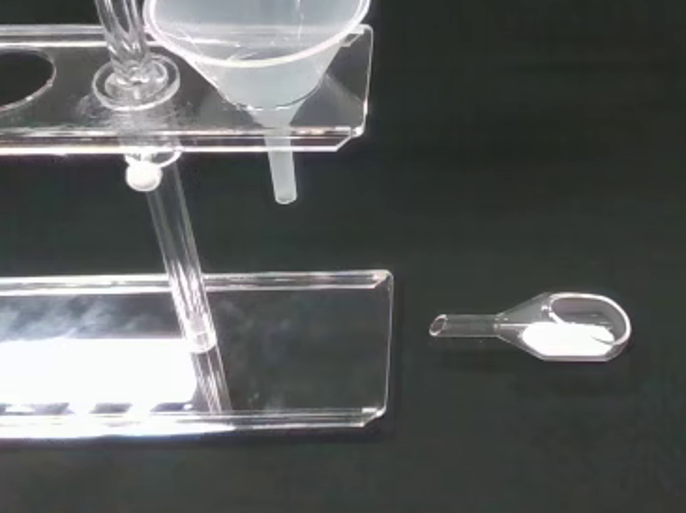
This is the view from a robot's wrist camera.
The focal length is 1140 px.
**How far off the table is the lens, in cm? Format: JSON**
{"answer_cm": 49.2}

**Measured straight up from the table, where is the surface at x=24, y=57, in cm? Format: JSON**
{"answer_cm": 17.6}

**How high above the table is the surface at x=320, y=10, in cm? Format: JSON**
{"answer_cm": 20.4}

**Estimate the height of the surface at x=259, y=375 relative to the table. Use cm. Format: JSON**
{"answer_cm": 0.0}

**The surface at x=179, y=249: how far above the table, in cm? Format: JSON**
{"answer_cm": 8.3}

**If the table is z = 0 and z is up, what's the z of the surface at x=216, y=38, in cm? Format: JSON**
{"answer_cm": 19.4}

